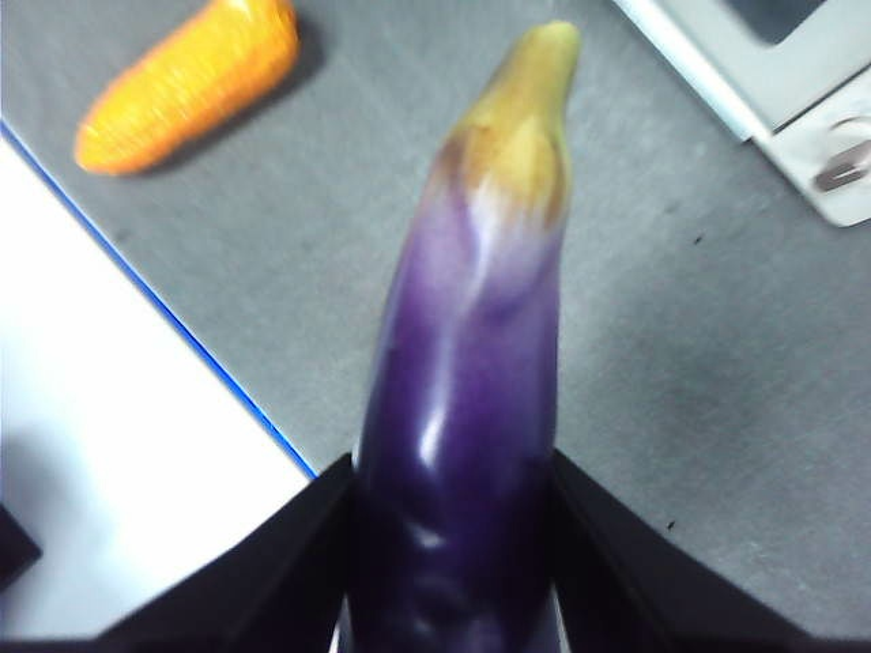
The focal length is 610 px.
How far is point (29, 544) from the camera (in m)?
0.33
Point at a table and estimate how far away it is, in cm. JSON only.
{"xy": [653, 342], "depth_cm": 35.7}
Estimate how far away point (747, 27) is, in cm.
30.1
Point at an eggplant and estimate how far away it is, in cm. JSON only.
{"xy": [470, 410], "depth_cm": 8.5}
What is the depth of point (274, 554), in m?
0.08
